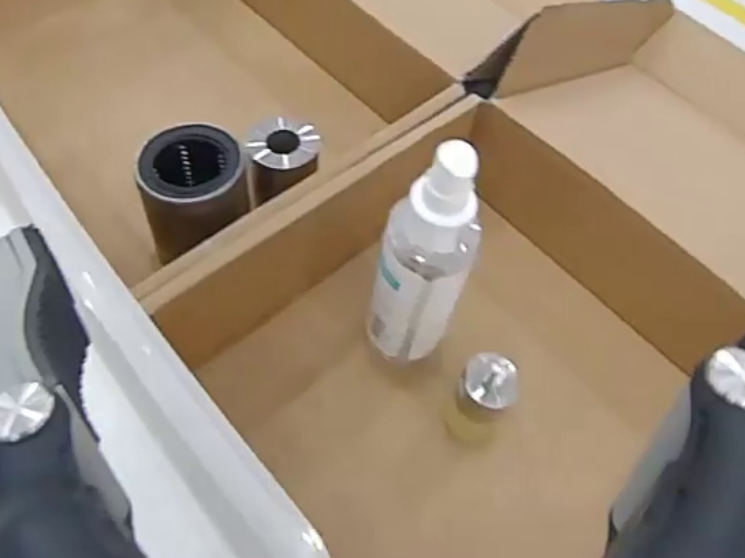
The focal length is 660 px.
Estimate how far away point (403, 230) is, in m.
0.261
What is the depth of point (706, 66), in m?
0.495
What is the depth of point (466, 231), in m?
0.260
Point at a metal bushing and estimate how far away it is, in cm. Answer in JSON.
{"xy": [192, 183], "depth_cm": 32.6}
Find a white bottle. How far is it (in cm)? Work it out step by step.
Position in the image: (428, 255)
Endpoints: (383, 241), (475, 260)
Size in pixels = √((475 − 383)² + (260 − 241)²) = 94 px
True size ≈ 3.8 cm
Distance from the camera = focal length × true size / size in pixels = 660 × 3.8 / 94 = 26.7 cm
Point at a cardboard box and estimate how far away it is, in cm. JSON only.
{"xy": [659, 179], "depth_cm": 36.1}
